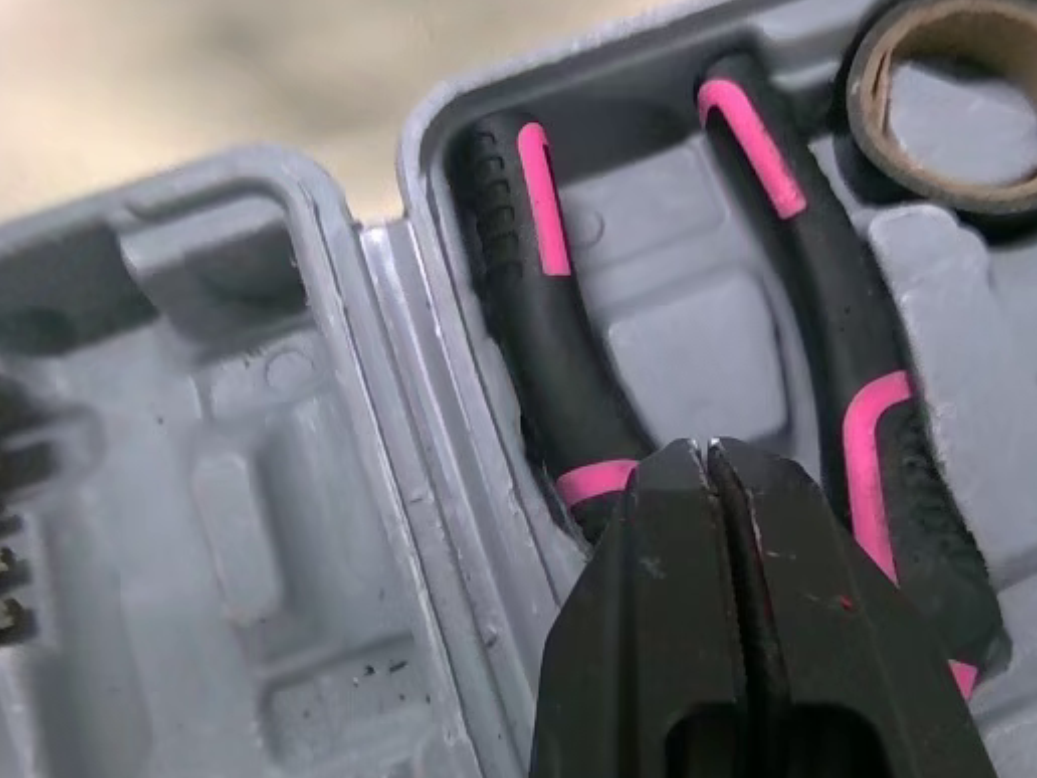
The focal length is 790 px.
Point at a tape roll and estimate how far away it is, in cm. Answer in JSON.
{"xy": [971, 97], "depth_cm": 11.8}
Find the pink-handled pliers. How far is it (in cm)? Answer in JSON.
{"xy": [826, 344], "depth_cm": 11.0}
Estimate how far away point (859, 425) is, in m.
0.105
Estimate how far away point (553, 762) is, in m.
0.055
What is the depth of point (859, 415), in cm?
10.5
